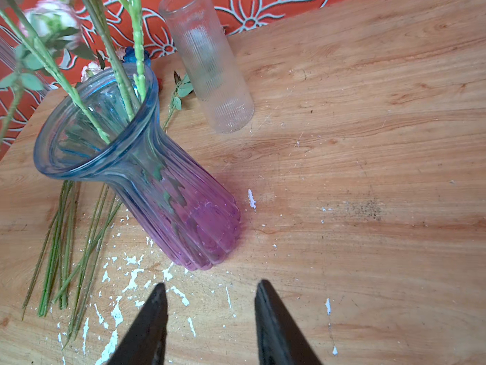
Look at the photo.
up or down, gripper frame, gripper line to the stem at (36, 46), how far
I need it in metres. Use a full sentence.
Measured in the wrist cam image, the stem at (36, 46)'s vertical distance from the end effector's aim line is 0.071 m up.
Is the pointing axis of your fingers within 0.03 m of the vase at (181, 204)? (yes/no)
no
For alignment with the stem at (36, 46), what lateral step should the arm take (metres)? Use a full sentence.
The arm's lateral step to align the jaws with the stem at (36, 46) is 0.119 m left.
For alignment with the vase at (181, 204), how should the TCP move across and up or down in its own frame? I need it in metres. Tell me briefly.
The gripper should go 0.027 m left and 0.056 m down.
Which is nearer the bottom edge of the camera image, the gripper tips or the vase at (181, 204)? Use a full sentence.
The gripper tips are nearer the bottom of the camera image than the vase at (181, 204).
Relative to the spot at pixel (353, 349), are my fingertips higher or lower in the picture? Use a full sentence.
The fingertips are higher in the picture.
